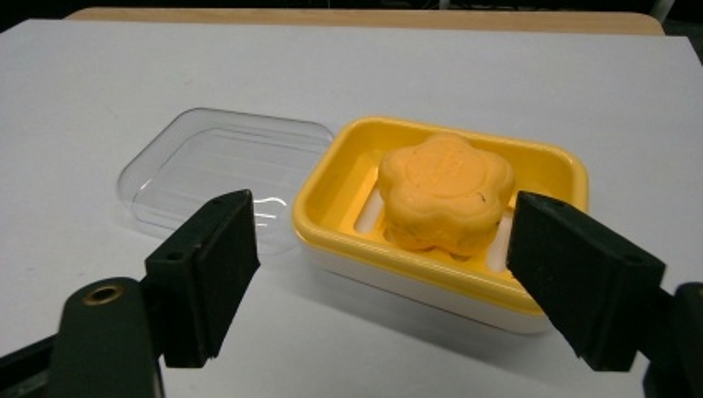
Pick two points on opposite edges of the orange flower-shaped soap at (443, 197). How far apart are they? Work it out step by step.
Actual size ~ 5.9 cm
Opposite edges: (380, 166), (496, 224)
Size in the image = sqrt((496 - 380)**2 + (224 - 166)**2) = 130 px
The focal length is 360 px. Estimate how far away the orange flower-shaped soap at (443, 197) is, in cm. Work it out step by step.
Distance = focal length * actual size / size in the image = 360 * 5.9 / 130 = 16.3 cm
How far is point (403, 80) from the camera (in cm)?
29.7
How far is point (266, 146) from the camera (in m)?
0.26
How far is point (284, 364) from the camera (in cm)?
16.2
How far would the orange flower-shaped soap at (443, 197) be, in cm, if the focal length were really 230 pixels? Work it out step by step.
Distance = focal length * actual size / size in the image = 230 * 5.9 / 130 = 10.4 cm
